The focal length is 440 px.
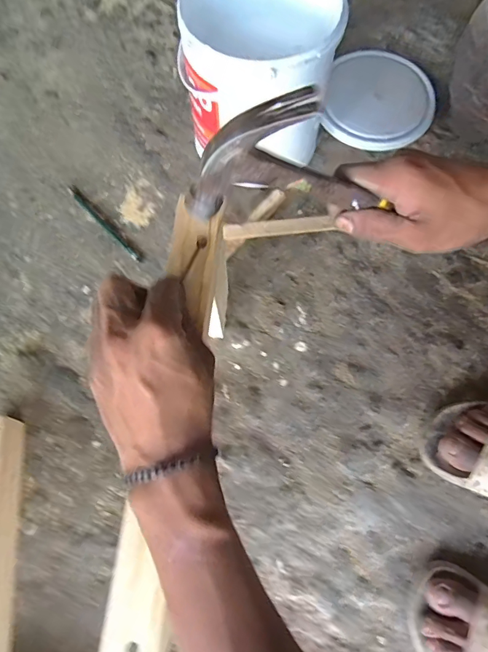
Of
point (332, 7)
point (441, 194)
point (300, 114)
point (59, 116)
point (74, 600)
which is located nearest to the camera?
point (300, 114)

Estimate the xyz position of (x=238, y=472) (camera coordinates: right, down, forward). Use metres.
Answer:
(-0.006, 0.167, 0.498)

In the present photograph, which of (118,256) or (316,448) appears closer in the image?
(316,448)

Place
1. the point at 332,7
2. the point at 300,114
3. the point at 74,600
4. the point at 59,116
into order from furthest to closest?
the point at 59,116
the point at 332,7
the point at 74,600
the point at 300,114

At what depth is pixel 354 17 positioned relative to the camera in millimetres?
706

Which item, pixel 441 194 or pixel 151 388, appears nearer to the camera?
pixel 151 388

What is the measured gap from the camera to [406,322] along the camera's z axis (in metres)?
0.557

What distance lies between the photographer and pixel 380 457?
0.509m

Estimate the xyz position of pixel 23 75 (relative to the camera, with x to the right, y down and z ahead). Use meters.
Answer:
(-0.331, -0.374, 0.659)

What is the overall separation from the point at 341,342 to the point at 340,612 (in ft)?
0.980

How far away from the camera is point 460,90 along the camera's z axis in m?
0.589

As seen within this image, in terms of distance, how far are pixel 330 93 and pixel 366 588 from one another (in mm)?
639

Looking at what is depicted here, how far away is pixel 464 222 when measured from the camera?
30.1 centimetres

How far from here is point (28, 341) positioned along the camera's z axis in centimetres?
54.6

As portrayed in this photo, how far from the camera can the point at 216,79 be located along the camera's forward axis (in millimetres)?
465

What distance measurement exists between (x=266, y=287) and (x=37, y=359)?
0.301 meters

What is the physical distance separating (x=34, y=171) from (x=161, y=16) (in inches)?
13.11

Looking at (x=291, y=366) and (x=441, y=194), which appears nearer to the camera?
(x=441, y=194)

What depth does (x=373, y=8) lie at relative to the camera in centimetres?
71.6

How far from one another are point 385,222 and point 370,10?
23.68 inches

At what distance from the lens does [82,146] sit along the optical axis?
24.74 inches

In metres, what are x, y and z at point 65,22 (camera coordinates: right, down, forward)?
(-0.281, -0.476, 0.693)
